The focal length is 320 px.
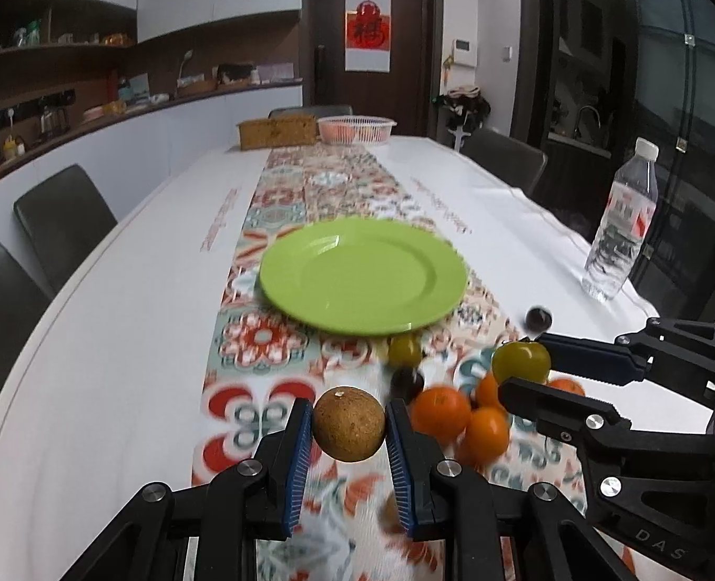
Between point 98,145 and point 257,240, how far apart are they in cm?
120.5

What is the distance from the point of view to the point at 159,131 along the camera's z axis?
149.0 centimetres

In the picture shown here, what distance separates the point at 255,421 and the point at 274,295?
0.399 ft

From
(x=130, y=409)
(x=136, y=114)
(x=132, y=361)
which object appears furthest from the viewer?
(x=136, y=114)

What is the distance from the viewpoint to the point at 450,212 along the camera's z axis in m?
0.523

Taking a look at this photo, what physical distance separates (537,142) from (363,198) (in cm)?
176.4

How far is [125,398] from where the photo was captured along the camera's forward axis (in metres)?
0.212

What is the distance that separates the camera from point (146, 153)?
137.3 centimetres

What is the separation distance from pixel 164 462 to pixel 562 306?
0.424 metres

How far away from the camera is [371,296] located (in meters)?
0.320

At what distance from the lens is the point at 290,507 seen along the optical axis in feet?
0.212

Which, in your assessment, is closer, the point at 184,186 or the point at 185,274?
the point at 185,274

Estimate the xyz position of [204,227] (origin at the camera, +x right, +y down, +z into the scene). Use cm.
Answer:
(-24.2, -10.5, 47.0)

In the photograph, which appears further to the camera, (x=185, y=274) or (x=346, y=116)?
(x=346, y=116)

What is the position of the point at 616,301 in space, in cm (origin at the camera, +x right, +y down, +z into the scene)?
(36.5, 0.3, 34.8)

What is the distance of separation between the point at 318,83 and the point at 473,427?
246.6 centimetres

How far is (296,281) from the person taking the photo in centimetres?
32.9

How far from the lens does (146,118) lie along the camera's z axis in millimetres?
1320

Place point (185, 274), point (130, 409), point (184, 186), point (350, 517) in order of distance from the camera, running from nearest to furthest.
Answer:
point (350, 517) → point (130, 409) → point (185, 274) → point (184, 186)

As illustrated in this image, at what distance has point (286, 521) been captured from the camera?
0.060m

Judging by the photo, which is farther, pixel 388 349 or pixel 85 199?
pixel 85 199

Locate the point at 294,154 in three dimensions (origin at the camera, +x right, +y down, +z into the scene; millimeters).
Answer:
(-177, -397, 867)

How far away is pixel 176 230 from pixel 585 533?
572 millimetres
